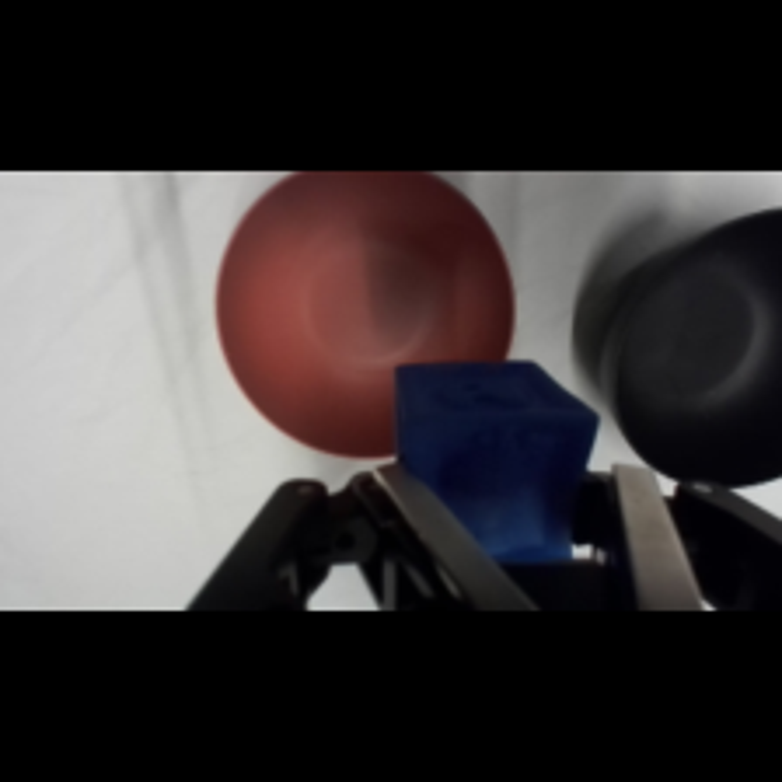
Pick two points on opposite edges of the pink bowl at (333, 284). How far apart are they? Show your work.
Actual span: about 17.0 cm
Edges: (245, 394), (469, 205)
Span in pixels = sqrt((469 - 245)^2 + (394 - 205)^2) = 293 px
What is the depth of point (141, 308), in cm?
29.9
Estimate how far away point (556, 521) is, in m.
0.13
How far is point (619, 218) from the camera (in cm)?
28.8
